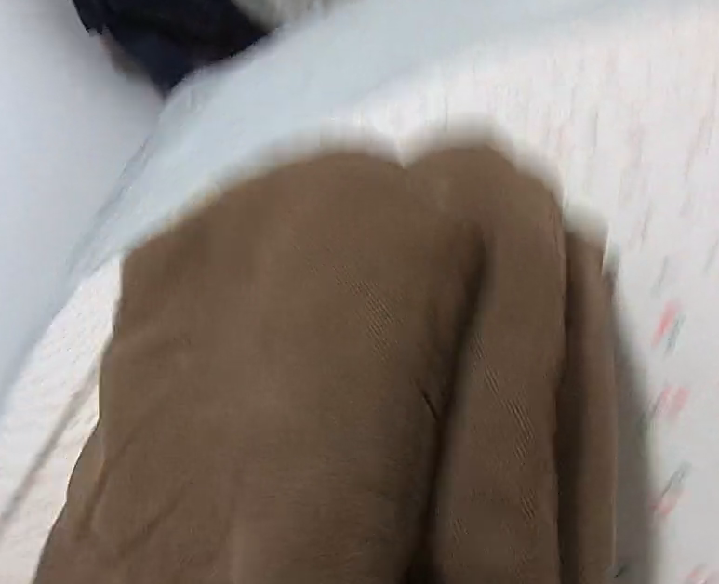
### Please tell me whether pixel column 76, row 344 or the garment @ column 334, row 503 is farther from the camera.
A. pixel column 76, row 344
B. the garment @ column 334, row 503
A. pixel column 76, row 344

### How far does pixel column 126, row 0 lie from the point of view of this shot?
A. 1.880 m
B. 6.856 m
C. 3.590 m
A. 1.880 m

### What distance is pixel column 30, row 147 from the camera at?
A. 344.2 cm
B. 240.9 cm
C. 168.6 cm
C. 168.6 cm

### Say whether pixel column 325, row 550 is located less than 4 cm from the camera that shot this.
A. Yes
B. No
B. No

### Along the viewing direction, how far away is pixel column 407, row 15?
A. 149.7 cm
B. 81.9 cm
B. 81.9 cm

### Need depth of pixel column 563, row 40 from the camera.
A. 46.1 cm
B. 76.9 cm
A. 46.1 cm

